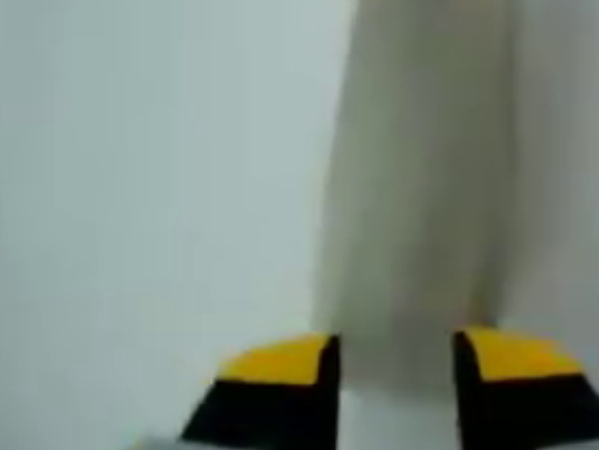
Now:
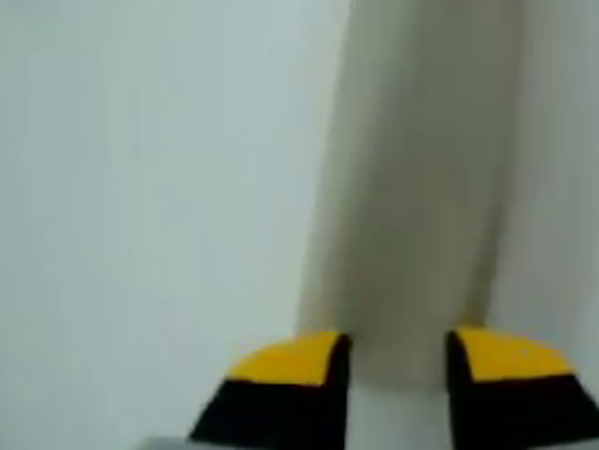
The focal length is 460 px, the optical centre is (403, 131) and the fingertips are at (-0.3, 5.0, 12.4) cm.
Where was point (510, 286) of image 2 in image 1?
[522, 290]
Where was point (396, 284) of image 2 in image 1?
[404, 287]
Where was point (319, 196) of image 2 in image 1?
[330, 214]
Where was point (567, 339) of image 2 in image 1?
[586, 344]
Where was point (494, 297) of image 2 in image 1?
[506, 301]
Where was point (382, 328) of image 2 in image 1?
[389, 332]
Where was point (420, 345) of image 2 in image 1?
[428, 348]
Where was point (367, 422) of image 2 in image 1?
[365, 423]
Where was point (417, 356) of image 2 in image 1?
[427, 359]
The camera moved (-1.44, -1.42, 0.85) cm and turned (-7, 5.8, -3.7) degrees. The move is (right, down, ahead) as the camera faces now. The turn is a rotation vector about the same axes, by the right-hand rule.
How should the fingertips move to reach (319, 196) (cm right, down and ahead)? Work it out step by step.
In image 1: (330, 214)
Lens distortion: small
With the camera's turn undone = (330, 214) rotated by (7, -5.8, 3.7) degrees = (279, 152)
Disparity in y = 152 - 196 = -44 px
Pixels from centre = 152 - 131 = 21 px
Depth = (focal length * move down - pixels from centre * move ahead) / disparity = (460 * (-1.42) - 21 * 0.85) / (-44) = (-653.2 - 17.85) / (-44) = -671.05 / (-44) = 15.3 cm
Right of the camera = (x - centre x) * depth / focal length = (319 - 403) * 15.3 / 460 = -2.8 cm
Down from the camera = (y - centre y) * depth / focal length = (196 - 131) * 15.3 / 460 = 2.2 cm
Offset = (right, down, depth) - fingertips = (-2.8, 2.2, 15.3) - (-0.3, 5.0, 12.4) = (-2.5, -2.8, 2.9) cm
Is that point where the fingertips would close? no
